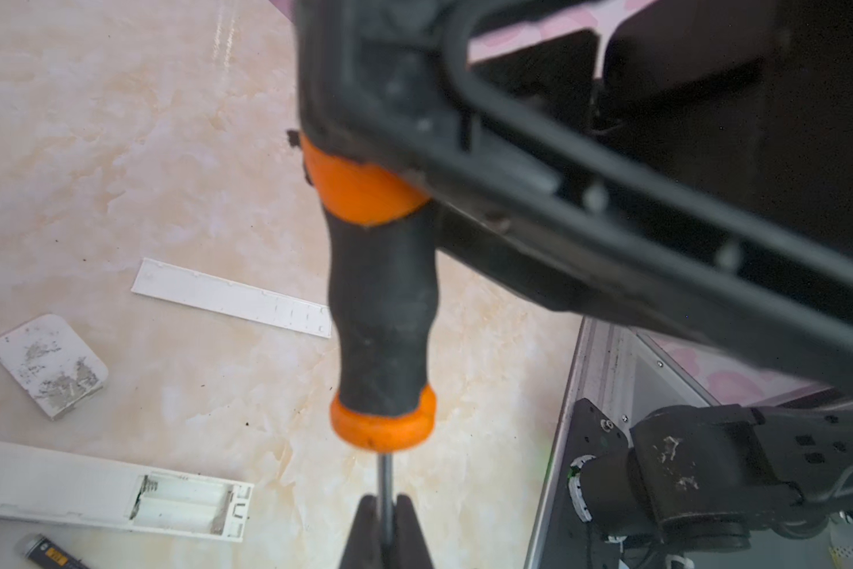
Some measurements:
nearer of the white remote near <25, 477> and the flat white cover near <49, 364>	the white remote
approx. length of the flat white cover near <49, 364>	6 centimetres
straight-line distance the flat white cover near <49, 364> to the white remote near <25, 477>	6 centimetres
